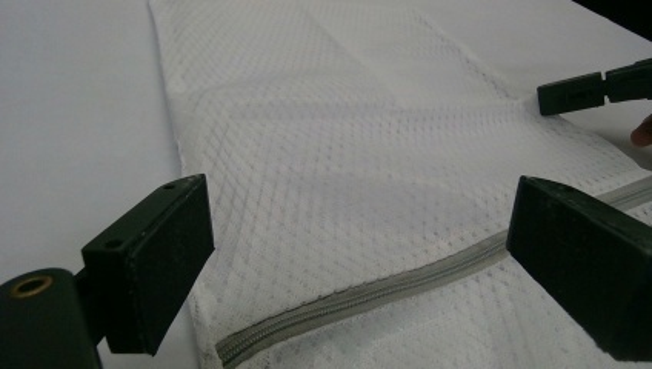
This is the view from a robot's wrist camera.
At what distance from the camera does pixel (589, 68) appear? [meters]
0.386 m or so.

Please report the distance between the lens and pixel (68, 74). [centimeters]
The camera is 22.4 cm from pixel (68, 74).

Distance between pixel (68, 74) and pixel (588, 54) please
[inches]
Estimated: 21.5 in.

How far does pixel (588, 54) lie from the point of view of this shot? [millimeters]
It's roughly 416 mm from the lens.

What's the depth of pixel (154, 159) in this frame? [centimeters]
18.6 cm.

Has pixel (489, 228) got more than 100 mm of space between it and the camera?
yes

